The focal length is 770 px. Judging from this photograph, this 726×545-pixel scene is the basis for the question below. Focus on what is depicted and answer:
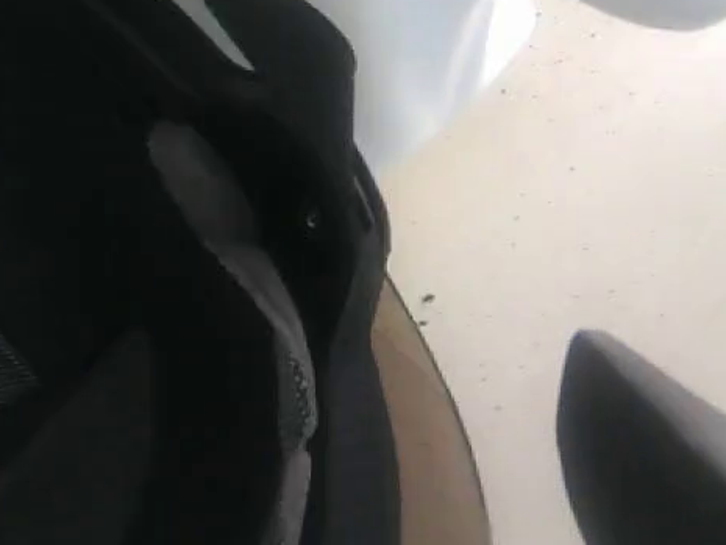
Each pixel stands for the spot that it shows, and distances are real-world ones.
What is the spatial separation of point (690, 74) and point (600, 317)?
136 millimetres

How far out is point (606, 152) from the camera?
1.126ft

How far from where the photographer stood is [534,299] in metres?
0.318

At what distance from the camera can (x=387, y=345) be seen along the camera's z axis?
29.8cm

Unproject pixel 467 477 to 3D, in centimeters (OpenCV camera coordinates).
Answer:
(3.9, 7.5, 29.1)

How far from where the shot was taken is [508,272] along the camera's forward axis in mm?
318

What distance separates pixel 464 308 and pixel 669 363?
9.1 cm

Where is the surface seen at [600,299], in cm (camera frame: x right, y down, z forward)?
(10.0, 1.1, 32.4)

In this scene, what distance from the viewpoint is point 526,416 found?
304 mm

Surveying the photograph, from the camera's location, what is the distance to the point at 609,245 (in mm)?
331

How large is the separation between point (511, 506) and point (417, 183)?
0.131 meters

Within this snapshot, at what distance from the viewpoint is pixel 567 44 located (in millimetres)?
353

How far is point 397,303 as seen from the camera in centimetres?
30.4

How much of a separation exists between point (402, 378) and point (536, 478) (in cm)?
6.4

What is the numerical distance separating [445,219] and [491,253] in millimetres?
24

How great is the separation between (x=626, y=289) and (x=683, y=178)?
0.210ft

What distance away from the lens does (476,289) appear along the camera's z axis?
313 millimetres

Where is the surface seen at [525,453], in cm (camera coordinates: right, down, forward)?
(6.2, 6.9, 30.0)
